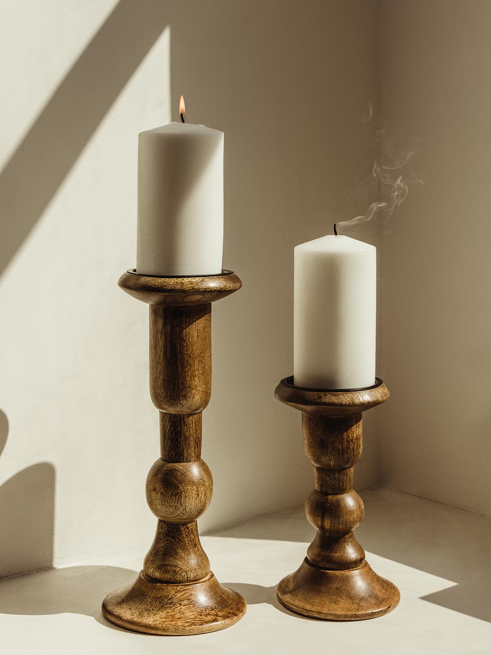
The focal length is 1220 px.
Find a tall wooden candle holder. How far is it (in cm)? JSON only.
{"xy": [178, 464], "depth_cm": 103.0}
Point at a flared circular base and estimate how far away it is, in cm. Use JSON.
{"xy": [174, 606], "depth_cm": 102.5}
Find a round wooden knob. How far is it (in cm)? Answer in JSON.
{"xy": [179, 490], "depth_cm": 101.9}
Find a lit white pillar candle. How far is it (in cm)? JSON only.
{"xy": [181, 199], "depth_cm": 99.3}
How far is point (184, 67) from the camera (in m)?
1.211
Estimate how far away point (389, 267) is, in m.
1.424
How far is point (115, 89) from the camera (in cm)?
116.5
